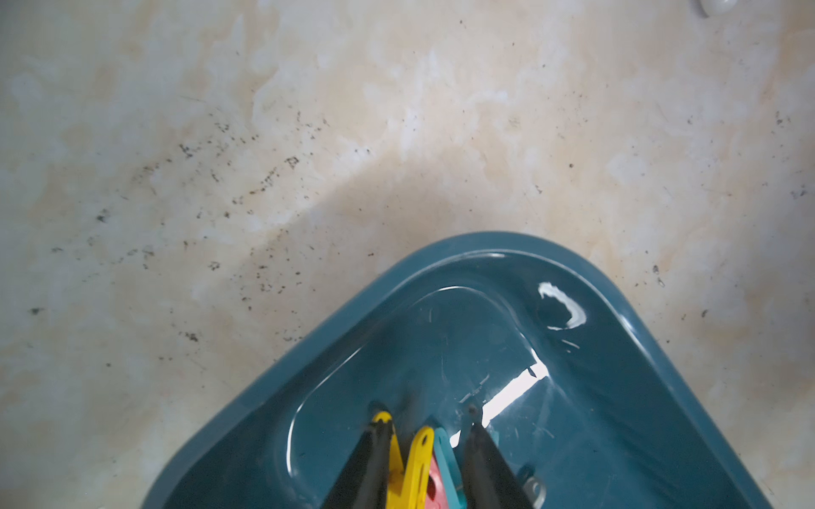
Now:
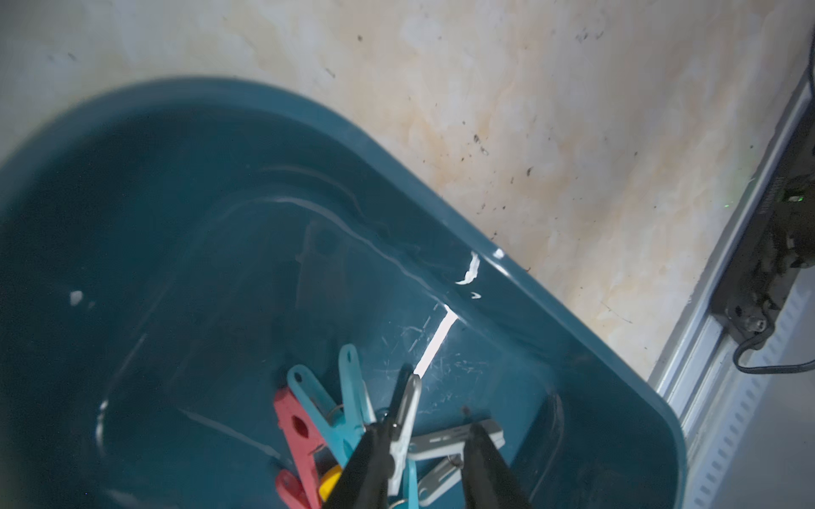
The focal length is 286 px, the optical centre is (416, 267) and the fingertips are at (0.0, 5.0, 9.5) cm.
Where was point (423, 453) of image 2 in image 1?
out of view
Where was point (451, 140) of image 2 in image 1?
[629, 264]
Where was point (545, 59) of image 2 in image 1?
[749, 208]
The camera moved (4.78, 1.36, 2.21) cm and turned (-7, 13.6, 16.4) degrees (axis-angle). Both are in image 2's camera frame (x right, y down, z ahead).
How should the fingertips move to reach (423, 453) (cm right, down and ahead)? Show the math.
Same point in image 1: out of view, so can't triangulate
Depth by eye ≈ 14.9 cm
Right of the camera ≈ 0.3 cm
Down from the camera ≈ 9.0 cm
From the fingertips = (right, down, depth) - fingertips = (0.3, 9.0, 14.9) - (0.0, 5.0, 9.5) = (0.3, 4.0, 5.4) cm
Would closing now pinch that exact spot? no
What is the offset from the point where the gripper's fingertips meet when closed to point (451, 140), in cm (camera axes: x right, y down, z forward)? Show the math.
Same point in image 1: (629, 264)
Lens distortion: small
Corrected for the turn = (629, 264) rotated by (7, -13.6, -16.4) degrees = (529, 187)
Disparity in x = 529 - 451 = 78 px
Pixels from centre = 529 - 416 = 113 px
Depth = (focal length * move right - pixels from centre * move ahead) / disparity = (286 * 4.78 - 113 * 2.21) / 78 = (1367.08 - 249.73) / 78 = 1117.35 / 78 = 14.3 cm
Right of the camera ≈ 1.7 cm
Down from the camera ≈ -6.0 cm
From the fingertips = (right, down, depth) - fingertips = (1.7, -6.0, 14.3) - (0.0, 5.0, 9.5) = (1.7, -11.0, 4.8) cm
Would closing now pinch that exact spot? no
